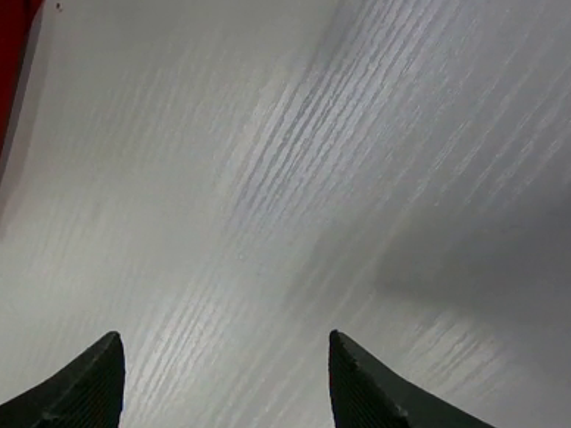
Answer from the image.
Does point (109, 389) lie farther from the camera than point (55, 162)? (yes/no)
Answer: No.
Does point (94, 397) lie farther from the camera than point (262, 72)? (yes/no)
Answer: No.
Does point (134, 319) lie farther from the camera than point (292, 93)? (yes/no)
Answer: Yes.
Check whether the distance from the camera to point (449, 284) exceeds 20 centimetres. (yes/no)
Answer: No.
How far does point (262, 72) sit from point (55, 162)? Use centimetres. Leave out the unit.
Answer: 10.1
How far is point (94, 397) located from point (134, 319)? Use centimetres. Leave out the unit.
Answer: 11.9
